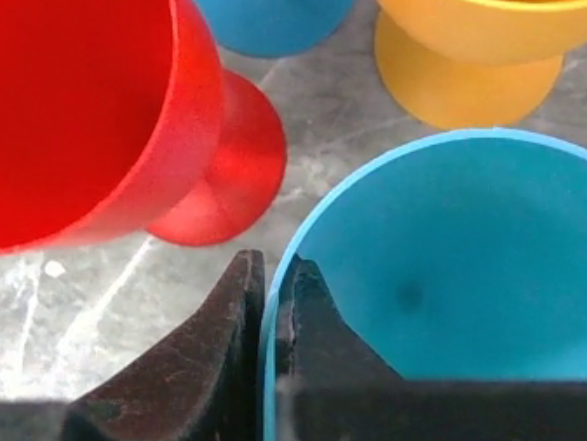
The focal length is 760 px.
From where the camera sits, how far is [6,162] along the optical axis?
0.202m

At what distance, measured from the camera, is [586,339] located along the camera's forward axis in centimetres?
15.5

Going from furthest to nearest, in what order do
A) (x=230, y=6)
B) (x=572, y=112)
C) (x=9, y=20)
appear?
(x=230, y=6) → (x=572, y=112) → (x=9, y=20)

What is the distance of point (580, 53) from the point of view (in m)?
0.291

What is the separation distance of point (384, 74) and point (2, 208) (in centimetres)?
16.6

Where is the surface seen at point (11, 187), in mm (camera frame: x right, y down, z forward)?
(-73, -9, 198)

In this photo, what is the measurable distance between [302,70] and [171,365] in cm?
22.8

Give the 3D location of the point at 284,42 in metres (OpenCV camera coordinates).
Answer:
(-0.003, -0.073, 0.307)

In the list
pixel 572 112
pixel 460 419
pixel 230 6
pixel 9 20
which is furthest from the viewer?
pixel 230 6

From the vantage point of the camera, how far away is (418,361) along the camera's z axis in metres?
0.191

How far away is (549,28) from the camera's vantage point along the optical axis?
5.75 inches

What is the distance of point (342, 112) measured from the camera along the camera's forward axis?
0.998 ft

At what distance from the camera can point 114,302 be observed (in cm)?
31.5

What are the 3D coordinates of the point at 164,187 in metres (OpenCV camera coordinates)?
(-0.028, -0.007, 0.165)

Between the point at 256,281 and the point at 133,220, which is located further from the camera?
the point at 133,220

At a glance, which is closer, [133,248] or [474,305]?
[474,305]

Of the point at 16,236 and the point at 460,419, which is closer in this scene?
the point at 460,419

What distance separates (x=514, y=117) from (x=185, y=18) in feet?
0.587

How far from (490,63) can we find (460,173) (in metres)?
0.050

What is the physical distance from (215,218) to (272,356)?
202 millimetres

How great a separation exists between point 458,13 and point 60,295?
229 mm

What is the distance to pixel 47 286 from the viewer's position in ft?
1.049

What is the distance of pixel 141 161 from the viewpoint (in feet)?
0.470
